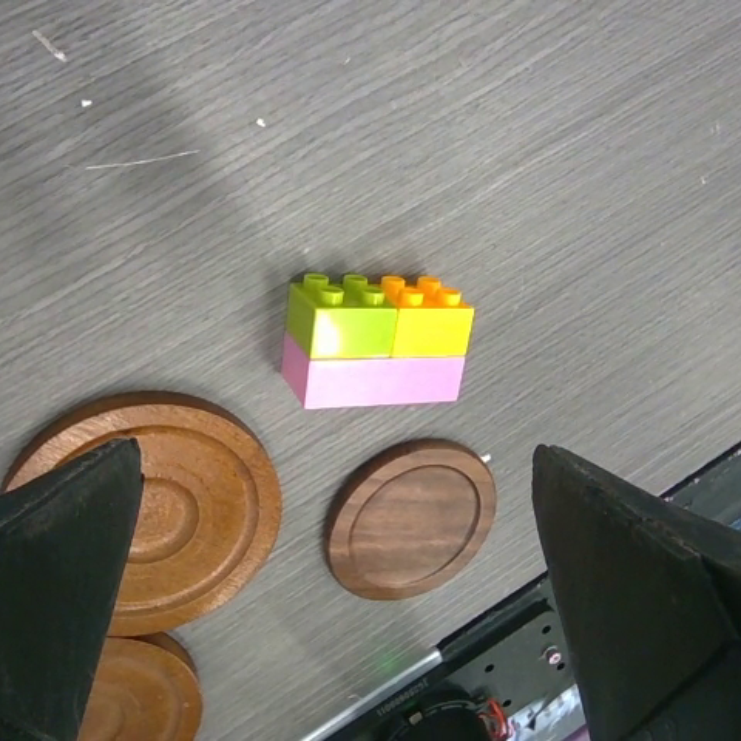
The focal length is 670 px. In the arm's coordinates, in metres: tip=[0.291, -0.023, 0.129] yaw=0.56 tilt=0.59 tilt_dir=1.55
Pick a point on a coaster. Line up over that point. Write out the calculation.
Coaster: at (411, 516)
Spot straight below the gripper: (231, 310)
Offset right in the picture ~ 0.080 m
Offset up in the picture ~ -0.110 m
Picture right, in the arm's axes = (cos(yaw), sin(yaw)) = (cos(0.56), sin(0.56)) = (0.847, 0.531)
Picture up, in the arm's axes = (-sin(yaw), cos(yaw)) = (-0.531, 0.847)
Move = offset right * picture right + offset up * picture up = 0.080 * (0.847, 0.531) + (-0.110) * (-0.531, 0.847) = (0.126, -0.051) m
Goal = tip + move = (0.291, -0.023) + (0.126, -0.051) = (0.417, -0.074) m
Distance to move = sqrt(0.126**2 + (-0.051)**2) = 0.136 m
Lined up before moving (within 0.02 m)? 0.136 >= 0.02, so no
